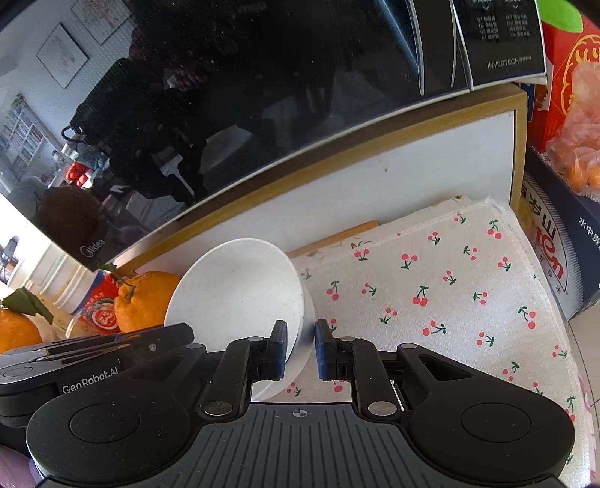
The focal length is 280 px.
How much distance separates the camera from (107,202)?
0.17m

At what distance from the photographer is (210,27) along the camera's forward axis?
100 mm

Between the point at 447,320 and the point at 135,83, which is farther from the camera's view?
the point at 447,320

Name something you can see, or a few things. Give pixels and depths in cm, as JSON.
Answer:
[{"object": "bowl", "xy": [240, 285], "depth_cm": 17.5}, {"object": "cloth", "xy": [431, 285], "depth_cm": 19.9}]

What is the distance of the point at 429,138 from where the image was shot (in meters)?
0.20

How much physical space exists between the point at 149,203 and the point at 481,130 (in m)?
0.28

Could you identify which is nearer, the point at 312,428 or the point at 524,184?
the point at 312,428

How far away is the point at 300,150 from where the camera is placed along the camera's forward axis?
0.16m

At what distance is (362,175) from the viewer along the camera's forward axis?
230 mm

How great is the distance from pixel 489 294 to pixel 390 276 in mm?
82

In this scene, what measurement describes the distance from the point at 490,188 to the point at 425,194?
8.3cm

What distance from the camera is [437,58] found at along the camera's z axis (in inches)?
4.36

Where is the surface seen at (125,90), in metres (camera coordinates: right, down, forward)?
(-0.101, -0.097, 0.116)

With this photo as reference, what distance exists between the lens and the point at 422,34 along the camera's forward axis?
101mm

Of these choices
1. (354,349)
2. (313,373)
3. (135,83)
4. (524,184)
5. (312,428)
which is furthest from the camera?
(524,184)

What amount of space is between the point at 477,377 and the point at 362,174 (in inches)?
7.79

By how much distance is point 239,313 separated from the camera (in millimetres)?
175

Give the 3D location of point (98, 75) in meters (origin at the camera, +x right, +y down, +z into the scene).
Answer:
(-0.118, -0.106, 0.103)
